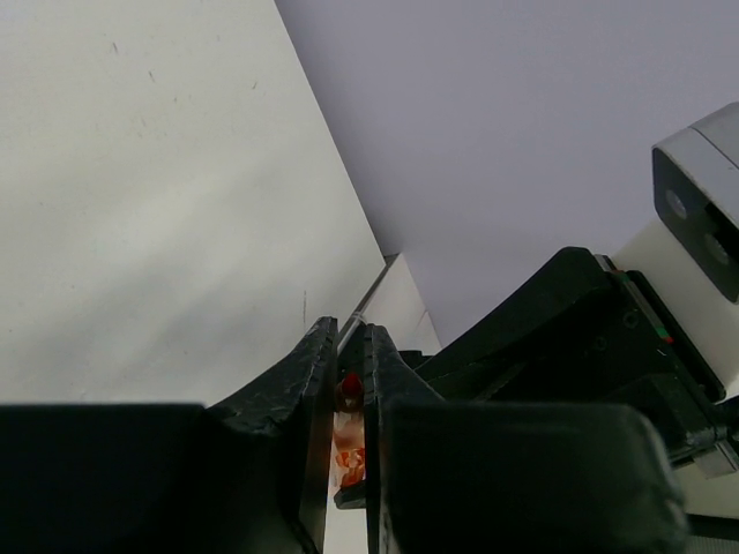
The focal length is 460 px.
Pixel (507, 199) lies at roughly 27.5 inches from the camera.
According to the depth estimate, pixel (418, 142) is 27.5 inches from the camera.
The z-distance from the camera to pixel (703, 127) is 4.8 inches.
